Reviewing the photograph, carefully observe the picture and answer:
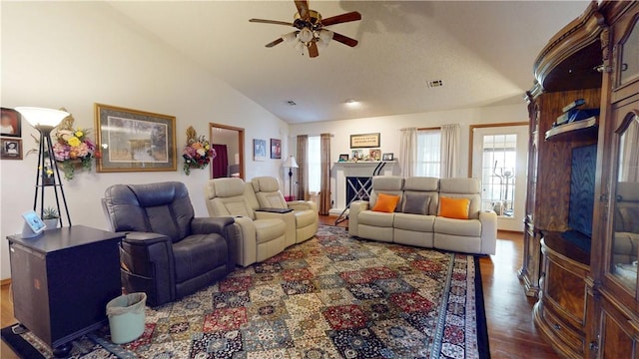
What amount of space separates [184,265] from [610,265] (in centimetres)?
280

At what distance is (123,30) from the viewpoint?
3.62 m

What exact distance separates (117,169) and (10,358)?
2469mm

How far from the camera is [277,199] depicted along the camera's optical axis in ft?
14.1

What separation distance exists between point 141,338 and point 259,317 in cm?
79

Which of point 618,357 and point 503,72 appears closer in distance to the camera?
point 618,357

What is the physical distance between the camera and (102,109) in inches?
136

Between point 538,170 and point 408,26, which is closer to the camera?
point 538,170

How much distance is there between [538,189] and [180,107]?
485 cm

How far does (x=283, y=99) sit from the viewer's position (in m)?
5.48

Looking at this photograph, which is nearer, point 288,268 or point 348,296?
point 348,296

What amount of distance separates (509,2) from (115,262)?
13.2 ft

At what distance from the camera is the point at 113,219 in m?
2.37

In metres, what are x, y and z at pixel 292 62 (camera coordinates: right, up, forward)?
(-0.42, 1.81, 4.14)

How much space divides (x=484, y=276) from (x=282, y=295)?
2196 mm

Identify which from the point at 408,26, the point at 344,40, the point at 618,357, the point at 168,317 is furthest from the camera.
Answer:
the point at 408,26

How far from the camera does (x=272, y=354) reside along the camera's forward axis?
66.3 inches

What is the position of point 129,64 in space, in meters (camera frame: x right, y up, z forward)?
(-2.62, 1.59, 3.71)

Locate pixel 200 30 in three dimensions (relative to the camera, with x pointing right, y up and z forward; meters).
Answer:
(-1.64, 2.05, 3.68)

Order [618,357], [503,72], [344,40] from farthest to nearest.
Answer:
[503,72] → [344,40] → [618,357]

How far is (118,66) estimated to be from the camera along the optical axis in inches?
141

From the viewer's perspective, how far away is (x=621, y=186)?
3.96ft

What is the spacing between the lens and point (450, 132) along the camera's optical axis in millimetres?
5211
